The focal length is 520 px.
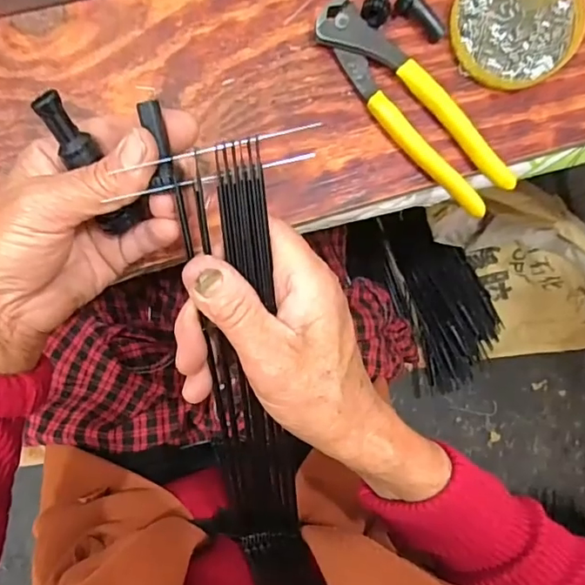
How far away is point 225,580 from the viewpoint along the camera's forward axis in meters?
0.259

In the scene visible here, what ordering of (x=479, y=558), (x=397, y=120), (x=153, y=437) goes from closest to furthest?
1. (x=479, y=558)
2. (x=397, y=120)
3. (x=153, y=437)

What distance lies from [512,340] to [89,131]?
1.063 metres

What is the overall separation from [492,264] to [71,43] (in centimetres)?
98.1

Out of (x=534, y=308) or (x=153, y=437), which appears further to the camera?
(x=534, y=308)

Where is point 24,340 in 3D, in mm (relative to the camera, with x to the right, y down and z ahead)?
(-139, 26, 255)

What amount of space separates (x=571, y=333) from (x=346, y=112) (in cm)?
93.8

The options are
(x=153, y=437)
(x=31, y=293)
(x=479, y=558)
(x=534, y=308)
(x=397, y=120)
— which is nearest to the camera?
(x=31, y=293)

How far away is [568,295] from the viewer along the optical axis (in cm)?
109.7

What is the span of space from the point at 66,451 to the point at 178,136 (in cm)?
35.7

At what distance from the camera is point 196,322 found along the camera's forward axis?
256mm

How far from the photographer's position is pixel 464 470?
27.5cm

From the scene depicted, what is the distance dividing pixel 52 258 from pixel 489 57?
0.316 m

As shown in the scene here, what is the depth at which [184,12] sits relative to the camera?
1.235ft

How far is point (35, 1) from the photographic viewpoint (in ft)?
1.197

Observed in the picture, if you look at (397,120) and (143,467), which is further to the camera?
(143,467)

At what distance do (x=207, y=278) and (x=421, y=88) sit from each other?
223 millimetres

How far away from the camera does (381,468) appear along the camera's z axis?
26.0cm

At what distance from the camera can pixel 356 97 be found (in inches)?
15.00

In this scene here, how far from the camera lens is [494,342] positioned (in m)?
1.137

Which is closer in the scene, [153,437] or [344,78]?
[344,78]

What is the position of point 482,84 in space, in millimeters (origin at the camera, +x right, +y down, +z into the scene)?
(123, -133, 391)

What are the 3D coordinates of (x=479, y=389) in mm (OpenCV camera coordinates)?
(392, 217, 1139)
